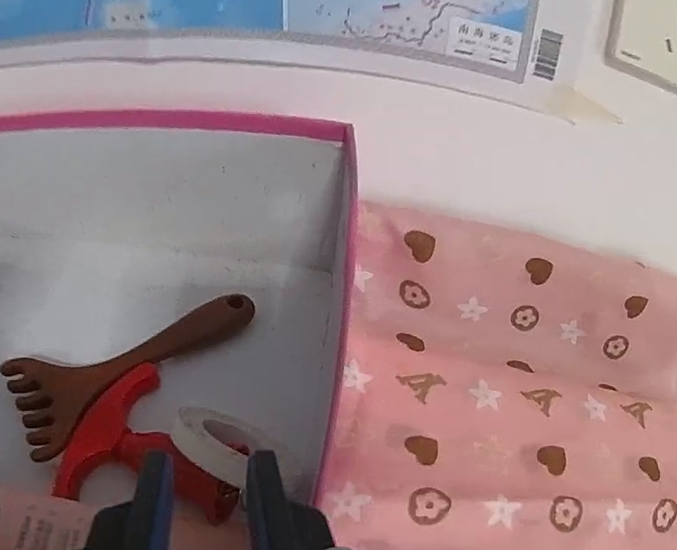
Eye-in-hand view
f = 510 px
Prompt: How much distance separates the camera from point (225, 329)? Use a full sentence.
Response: By my estimate, point (225, 329) is 27 centimeters from the camera.

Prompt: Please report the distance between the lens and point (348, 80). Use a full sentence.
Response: Looking through the camera, point (348, 80) is about 27 centimeters away.

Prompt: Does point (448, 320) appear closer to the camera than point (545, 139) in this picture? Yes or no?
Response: No

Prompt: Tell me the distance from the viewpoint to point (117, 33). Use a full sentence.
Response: The distance between the camera and point (117, 33) comes out to 25 centimeters.

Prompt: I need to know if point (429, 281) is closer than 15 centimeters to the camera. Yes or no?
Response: No

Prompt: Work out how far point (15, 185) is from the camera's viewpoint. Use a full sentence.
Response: The distance from the camera to point (15, 185) is 28 centimeters.

